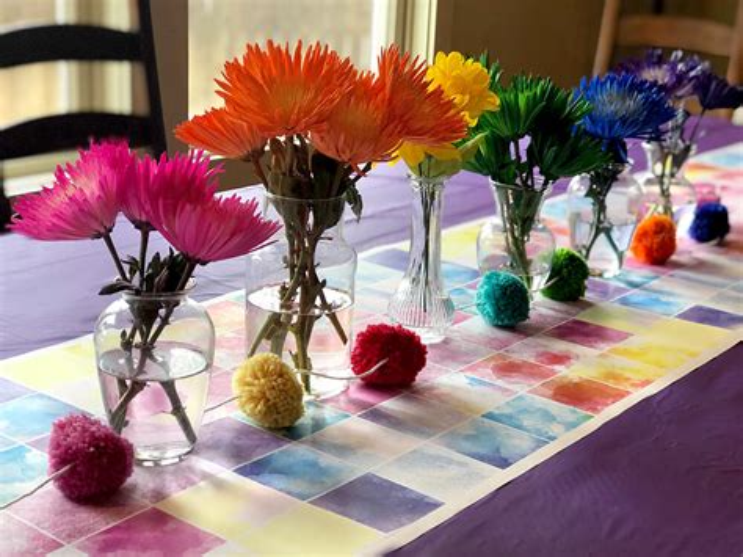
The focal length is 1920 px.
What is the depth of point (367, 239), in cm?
226.0
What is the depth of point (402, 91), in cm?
165.4
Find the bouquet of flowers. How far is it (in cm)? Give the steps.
Position in the image: (317, 156)
Edge pixels: (273, 350), (339, 58)
Apparent size = √((339 - 273)² + (350 - 58)²) = 299 px
True size ≈ 25.6 cm
Distance = focal length · true size / apparent size = 1920 · 25.6 / 299 = 164.4 cm
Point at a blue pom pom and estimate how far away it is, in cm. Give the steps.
Position in the image: (502, 300)
Edge pixels: (483, 276), (519, 322)
Apparent size = √((519 - 483)² + (322 - 276)²) = 58 px
True size ≈ 5.9 cm
Distance = focal length · true size / apparent size = 1920 · 5.9 / 58 = 195.3 cm
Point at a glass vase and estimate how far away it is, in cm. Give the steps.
Position in the image: (304, 294)
Edge pixels: (300, 200), (311, 397)
Apparent size = √((311 - 300)² + (397 - 200)²) = 197 px
True size ≈ 17.9 cm
Distance = focal length · true size / apparent size = 1920 · 17.9 / 197 = 174.5 cm
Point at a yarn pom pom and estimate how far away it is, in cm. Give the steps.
Position in the image: (88, 458)
Edge pixels: (54, 424), (118, 488)
Apparent size = √((118 - 54)² + (488 - 424)²) = 91 px
True size ≈ 7.2 cm
Distance = focal length · true size / apparent size = 1920 · 7.2 / 91 = 151.9 cm
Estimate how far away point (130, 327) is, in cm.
156.7
